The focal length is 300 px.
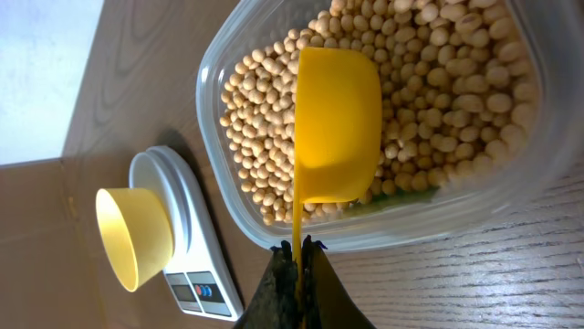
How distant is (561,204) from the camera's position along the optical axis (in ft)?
0.415

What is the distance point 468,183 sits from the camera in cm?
10.0

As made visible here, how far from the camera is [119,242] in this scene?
0.373m

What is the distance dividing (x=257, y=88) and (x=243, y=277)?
225 mm

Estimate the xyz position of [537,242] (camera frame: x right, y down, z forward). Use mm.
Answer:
(114, 37, 135)

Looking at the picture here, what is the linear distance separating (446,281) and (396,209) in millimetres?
94

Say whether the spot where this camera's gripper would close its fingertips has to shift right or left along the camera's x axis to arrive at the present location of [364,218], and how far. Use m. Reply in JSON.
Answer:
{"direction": "right", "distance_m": 0.030}

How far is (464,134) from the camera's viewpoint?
0.343 ft

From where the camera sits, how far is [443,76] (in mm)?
110

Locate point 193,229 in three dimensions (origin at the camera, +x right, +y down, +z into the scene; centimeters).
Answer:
(-10.5, 7.3, 32.5)

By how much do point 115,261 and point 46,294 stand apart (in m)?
0.742

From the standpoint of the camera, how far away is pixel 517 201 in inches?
2.98

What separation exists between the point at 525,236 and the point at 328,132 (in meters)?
0.114

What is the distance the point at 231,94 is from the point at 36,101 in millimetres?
695

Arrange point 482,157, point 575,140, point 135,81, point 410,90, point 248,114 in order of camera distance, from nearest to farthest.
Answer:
point 575,140
point 482,157
point 410,90
point 248,114
point 135,81

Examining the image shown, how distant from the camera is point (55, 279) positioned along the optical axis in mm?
878

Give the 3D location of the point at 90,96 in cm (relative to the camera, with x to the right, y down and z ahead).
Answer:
(-39.9, -13.4, 59.0)

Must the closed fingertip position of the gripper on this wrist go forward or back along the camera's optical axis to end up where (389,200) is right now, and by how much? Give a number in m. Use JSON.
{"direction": "forward", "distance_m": 0.028}

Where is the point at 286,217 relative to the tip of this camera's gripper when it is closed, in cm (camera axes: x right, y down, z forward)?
(-0.1, -0.6, 6.3)

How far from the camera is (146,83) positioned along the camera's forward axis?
39.7 centimetres

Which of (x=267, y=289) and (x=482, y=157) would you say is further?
(x=482, y=157)

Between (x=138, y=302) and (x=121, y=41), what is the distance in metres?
0.525

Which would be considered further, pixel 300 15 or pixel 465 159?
pixel 300 15

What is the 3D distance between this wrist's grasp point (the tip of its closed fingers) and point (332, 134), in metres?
0.047

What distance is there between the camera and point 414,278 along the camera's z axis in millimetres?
180

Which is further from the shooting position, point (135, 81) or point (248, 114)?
point (135, 81)

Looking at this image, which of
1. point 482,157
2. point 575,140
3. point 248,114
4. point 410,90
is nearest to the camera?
point 575,140
